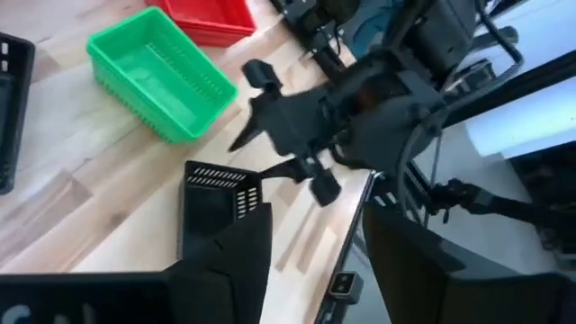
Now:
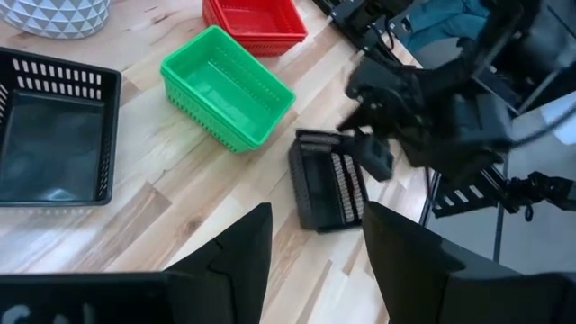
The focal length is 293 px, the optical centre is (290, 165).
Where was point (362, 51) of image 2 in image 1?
[310, 53]
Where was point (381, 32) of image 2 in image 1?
[329, 37]
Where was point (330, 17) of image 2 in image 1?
[282, 15]
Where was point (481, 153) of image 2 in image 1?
moved
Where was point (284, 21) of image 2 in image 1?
[233, 12]
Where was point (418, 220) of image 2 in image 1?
[350, 220]
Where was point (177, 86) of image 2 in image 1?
[107, 68]
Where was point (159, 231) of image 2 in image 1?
[75, 225]
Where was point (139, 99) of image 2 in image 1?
[59, 77]
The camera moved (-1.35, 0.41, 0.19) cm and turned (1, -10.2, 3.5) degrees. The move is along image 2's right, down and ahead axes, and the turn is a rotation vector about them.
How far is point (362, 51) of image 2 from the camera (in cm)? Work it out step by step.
In image 1: (310, 53)
Lens distortion: small
With the camera's turn undone = (310, 53) rotated by (-1, 10.2, -3.5) degrees = (356, 53)
Shift in x = 356 - 362 = -6 px, too small to triangulate
Estimated depth ≈ 69.6 cm
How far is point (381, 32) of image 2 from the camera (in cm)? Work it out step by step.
In image 1: (329, 37)
Lens distortion: small
With the camera's turn undone = (329, 37) rotated by (-1, 10.2, -3.5) degrees = (375, 34)
Shift in x = 375 - 381 = -6 px, too small to triangulate
Estimated depth ≈ 73.6 cm
